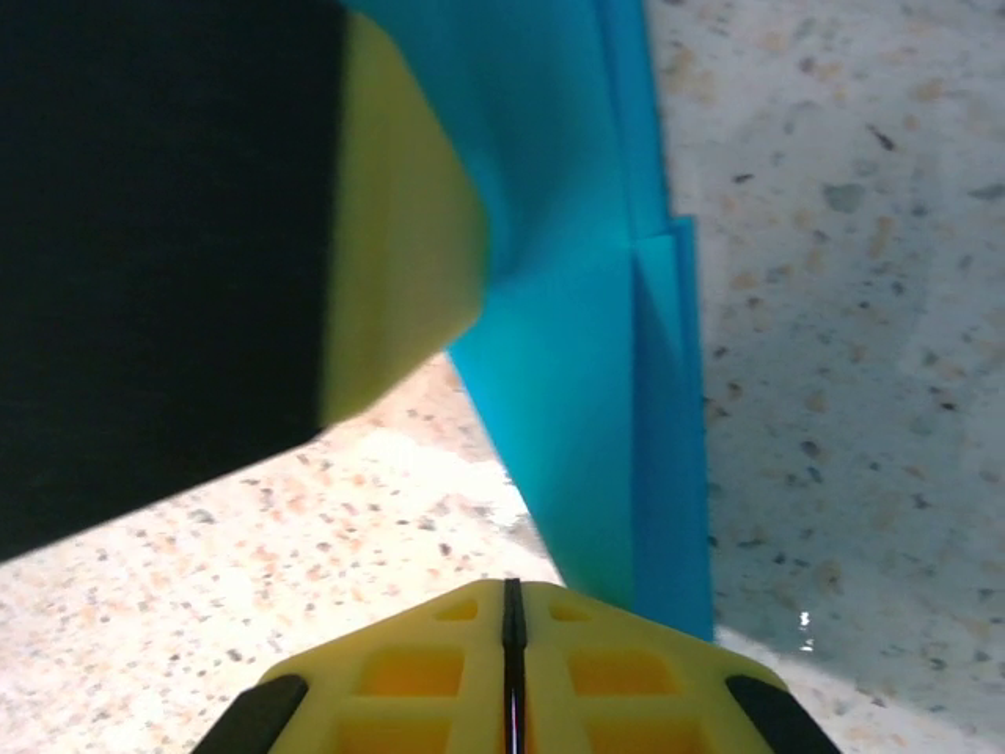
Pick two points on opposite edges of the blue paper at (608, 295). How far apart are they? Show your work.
Physical span ≈ 3.7 cm
Edge pixels: (460, 339), (694, 270)
Apparent span = √((694 - 460)² + (339 - 270)²) = 244 px
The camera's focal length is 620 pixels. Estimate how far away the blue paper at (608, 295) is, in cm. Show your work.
Depth = focal length · physical span / apparent span = 620 · 3.7 / 244 = 9.4 cm
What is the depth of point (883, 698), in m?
0.09
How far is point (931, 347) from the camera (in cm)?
7.5
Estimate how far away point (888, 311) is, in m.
0.08
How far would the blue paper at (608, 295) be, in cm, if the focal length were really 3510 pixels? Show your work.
Depth = focal length · physical span / apparent span = 3510 · 3.7 / 244 = 53.2 cm
